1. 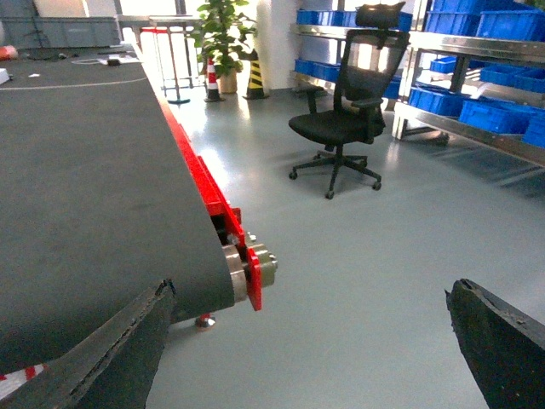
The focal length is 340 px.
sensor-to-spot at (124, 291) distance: 416 millimeters
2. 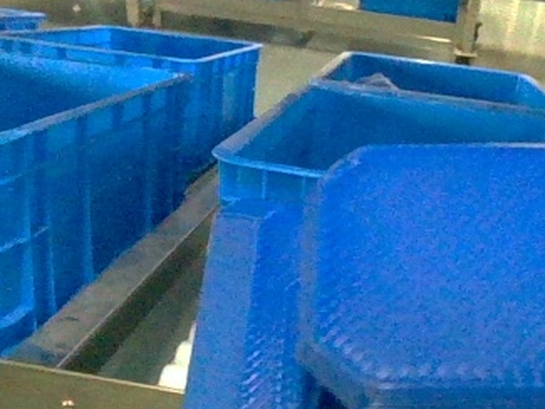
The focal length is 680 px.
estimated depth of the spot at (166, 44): 1324 millimeters
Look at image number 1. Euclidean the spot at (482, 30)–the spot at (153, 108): 2215 millimeters
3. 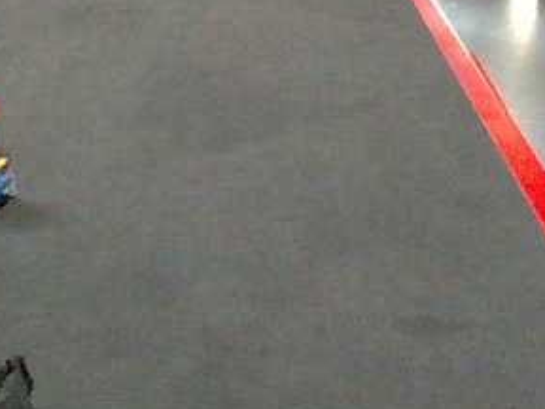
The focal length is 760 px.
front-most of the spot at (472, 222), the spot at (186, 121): the spot at (472, 222)
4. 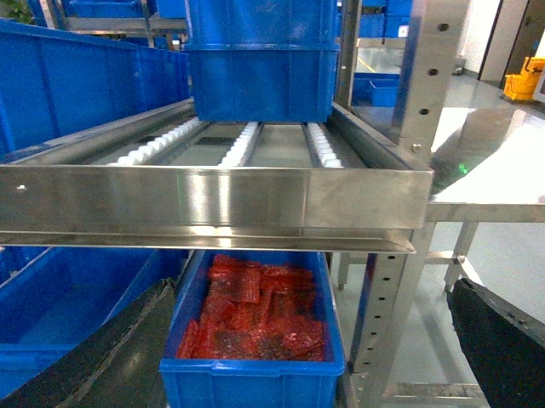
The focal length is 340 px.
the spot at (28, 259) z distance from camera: 1145 millimeters
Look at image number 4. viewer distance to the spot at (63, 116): 536 millimeters
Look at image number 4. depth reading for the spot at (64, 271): 1029 millimeters
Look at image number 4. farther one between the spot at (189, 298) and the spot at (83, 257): the spot at (83, 257)
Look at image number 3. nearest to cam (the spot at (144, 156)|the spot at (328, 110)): the spot at (144, 156)
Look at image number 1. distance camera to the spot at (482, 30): 2208 millimeters
